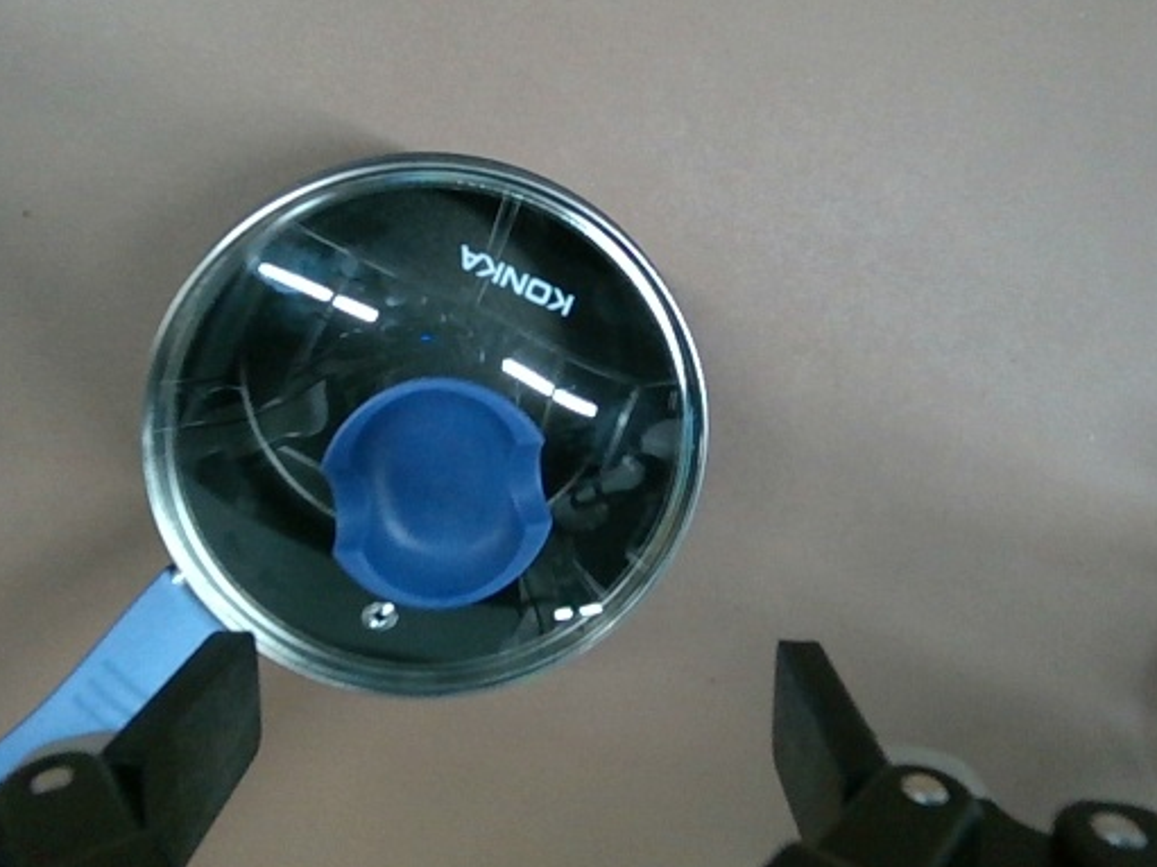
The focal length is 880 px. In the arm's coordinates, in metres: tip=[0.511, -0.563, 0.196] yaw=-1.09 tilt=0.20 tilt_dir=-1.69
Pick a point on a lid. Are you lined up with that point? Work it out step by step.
Lid: at (426, 410)
Spot straight below the gripper: (490, 546)
Gap right in the image: about -0.015 m
Gap up in the image: about 0.037 m
Image right, in the arm's axes = (cos(yaw), sin(yaw)) = (cos(-1.09), sin(-1.09)) = (0.462, -0.887)
Image up, in the arm's axes = (-sin(yaw), cos(yaw)) = (0.887, 0.462)
Move = gap right * image right + gap up * image up = -0.015 * (0.462, -0.887) + 0.037 * (0.887, 0.462) = (0.026, 0.030) m
Goal = tip + move = (0.511, -0.563) + (0.026, 0.030) = (0.537, -0.533) m
Length of the move = sqrt(0.026^2 + 0.030^2) = 0.040 m
Lined up (within 0.02 m)? 0.040 >= 0.02, so no
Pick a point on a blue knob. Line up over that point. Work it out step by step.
Blue knob: at (433, 467)
Spot straight below the gripper: (490, 546)
Gap right in the image: about -0.014 m
Gap up in the image: about 0.021 m
Image right, in the arm's axes = (cos(yaw), sin(yaw)) = (cos(-1.09), sin(-1.09)) = (0.462, -0.887)
Image up, in the arm's axes = (-sin(yaw), cos(yaw)) = (0.887, 0.462)
Move = gap right * image right + gap up * image up = -0.014 * (0.462, -0.887) + 0.021 * (0.887, 0.462) = (0.012, 0.022) m
Goal = tip + move = (0.511, -0.563) + (0.012, 0.022) = (0.523, -0.541) m
Length of the move = sqrt(0.012^2 + 0.022^2) = 0.025 m
Lined up to begin with (within 0.02 m)? 0.025 >= 0.02, so no
